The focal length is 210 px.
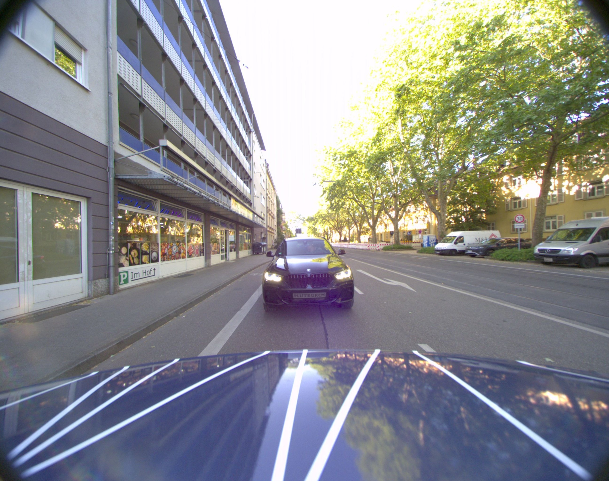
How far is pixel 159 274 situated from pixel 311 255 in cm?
591

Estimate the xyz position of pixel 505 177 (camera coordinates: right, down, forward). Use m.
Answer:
(26.62, -8.70, 28.50)

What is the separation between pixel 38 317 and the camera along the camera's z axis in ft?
13.8

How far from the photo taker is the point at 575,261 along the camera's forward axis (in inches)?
424

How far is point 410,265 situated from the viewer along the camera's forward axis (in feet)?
43.3

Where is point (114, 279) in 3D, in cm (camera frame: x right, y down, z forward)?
(-521, 100, 583)

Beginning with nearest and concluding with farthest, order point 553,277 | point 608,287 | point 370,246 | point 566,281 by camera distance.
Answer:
point 608,287, point 566,281, point 553,277, point 370,246

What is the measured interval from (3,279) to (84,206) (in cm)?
199

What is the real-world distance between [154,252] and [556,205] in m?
36.1

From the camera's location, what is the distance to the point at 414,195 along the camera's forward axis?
121 feet

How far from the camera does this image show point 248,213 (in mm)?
16816

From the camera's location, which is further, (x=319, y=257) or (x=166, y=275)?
(x=166, y=275)

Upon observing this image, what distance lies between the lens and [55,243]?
4577 millimetres

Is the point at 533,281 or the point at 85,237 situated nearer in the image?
the point at 85,237

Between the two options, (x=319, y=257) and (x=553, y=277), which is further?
(x=553, y=277)

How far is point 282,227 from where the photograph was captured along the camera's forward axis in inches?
2777

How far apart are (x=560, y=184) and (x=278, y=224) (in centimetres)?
4963

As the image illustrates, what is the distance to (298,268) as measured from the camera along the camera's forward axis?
184 inches

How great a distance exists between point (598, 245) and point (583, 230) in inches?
38.3

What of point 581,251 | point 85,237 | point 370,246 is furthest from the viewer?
point 370,246

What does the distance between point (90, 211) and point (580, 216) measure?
3599 cm

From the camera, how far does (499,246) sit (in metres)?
17.2

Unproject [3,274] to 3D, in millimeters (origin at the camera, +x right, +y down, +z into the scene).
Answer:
(-5313, 562, 3754)
